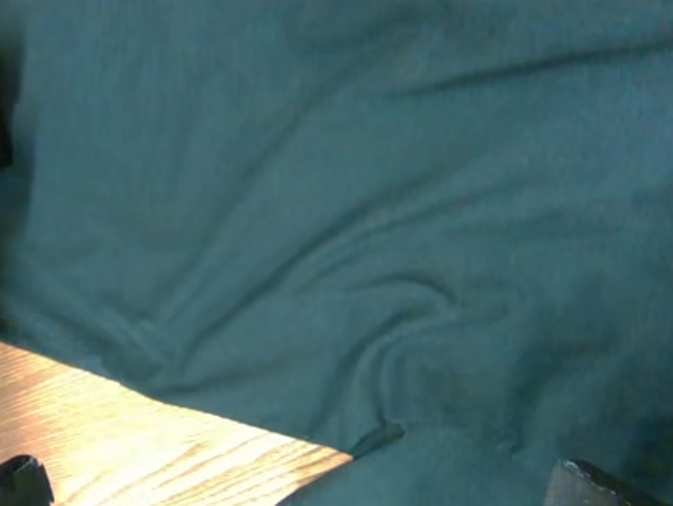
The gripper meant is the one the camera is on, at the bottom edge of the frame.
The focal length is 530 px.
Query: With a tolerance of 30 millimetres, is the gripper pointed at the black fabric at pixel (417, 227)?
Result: No
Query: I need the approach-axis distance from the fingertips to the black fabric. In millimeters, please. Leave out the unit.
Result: 198
